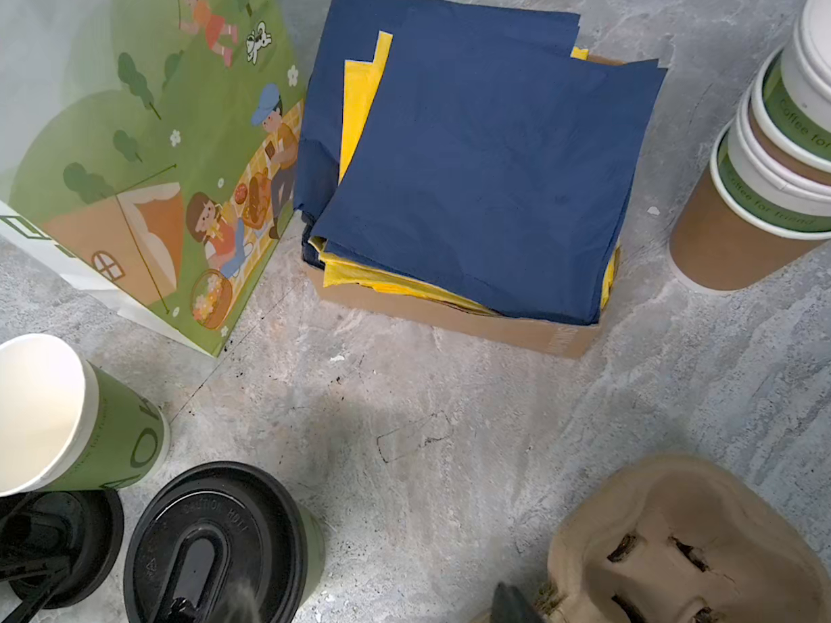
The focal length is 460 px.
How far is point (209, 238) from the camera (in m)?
0.32
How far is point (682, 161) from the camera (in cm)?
37.1
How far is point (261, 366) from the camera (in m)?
0.37
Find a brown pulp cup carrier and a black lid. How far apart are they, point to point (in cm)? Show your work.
Brown pulp cup carrier: pixel (687, 601), depth ~ 24.6 cm
Black lid: pixel (219, 531), depth ~ 20.7 cm
Difference across the image ~ 24.4 cm
Depth difference = 24.6 - 20.7 = 3.9 cm
Straight-line distance = sqrt(difference across the image**2 + depth difference**2) = sqrt(24.4**2 + 3.9**2) = 24.7 cm
